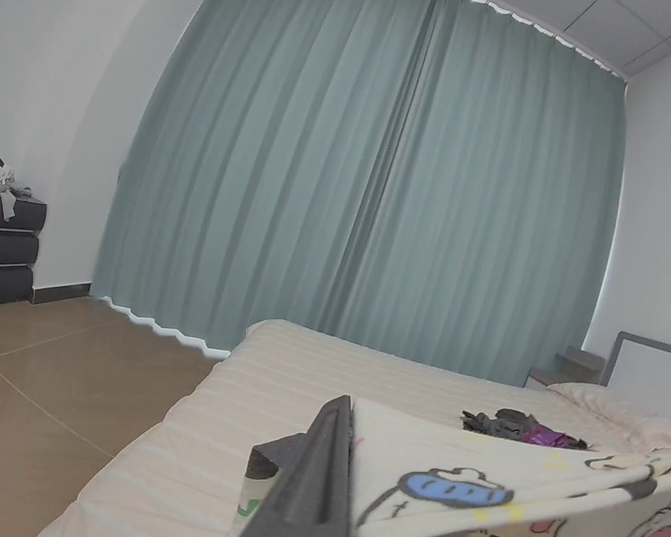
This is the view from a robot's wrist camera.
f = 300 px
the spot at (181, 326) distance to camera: 1.75 m
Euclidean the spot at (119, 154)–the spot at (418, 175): 1.84 m
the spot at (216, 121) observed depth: 1.66 m
